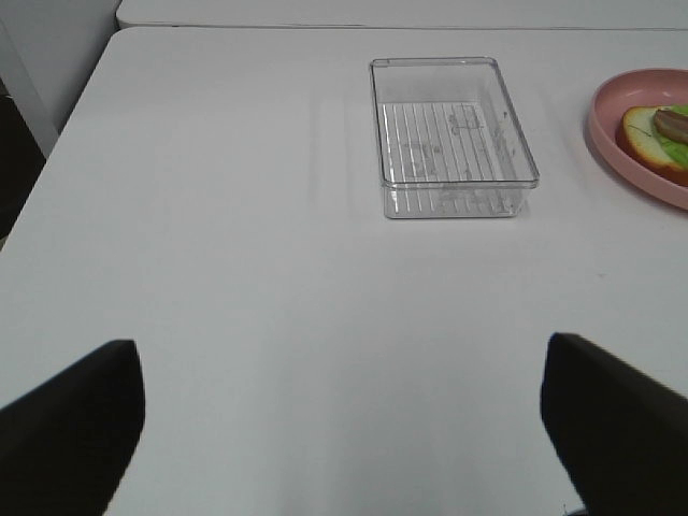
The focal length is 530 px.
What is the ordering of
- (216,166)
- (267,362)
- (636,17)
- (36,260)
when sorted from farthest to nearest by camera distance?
(636,17)
(216,166)
(36,260)
(267,362)

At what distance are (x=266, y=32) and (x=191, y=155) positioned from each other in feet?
0.790

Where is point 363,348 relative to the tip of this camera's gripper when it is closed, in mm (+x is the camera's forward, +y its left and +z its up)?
(273, -16, -53)

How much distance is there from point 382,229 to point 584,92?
31.5 centimetres

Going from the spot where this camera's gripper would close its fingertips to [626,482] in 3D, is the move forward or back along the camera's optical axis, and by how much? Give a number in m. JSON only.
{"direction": "back", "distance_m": 0.030}

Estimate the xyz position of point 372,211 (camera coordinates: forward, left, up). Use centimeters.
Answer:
(48.4, -2.8, 2.1)

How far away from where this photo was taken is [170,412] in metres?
0.361

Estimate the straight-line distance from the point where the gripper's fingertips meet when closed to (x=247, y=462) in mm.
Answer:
254

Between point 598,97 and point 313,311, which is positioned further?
point 598,97

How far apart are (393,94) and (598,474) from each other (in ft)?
1.718

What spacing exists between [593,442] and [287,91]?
0.549 meters

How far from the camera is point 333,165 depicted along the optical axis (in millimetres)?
523

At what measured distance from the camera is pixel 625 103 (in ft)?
1.907

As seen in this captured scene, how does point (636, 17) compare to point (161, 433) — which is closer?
point (161, 433)

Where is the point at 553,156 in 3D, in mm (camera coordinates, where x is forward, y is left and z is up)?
(536, -212, 78)

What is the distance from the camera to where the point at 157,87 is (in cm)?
60.2

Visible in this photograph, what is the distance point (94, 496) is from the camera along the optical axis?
0.098 m

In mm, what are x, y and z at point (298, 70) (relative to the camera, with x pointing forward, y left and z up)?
(627, 52, 193)

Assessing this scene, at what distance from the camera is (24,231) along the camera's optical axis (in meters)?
0.463

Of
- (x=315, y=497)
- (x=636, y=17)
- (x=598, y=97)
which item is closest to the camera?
(x=315, y=497)

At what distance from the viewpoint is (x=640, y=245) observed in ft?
1.514

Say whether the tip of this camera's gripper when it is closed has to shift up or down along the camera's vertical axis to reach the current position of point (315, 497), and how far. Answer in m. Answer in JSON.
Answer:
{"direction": "down", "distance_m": 0.129}

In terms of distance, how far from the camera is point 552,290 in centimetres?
43.0

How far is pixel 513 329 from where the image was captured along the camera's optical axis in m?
0.406

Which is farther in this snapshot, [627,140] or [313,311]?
[627,140]

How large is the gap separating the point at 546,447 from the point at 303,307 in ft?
0.637

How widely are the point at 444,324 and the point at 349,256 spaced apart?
0.097m
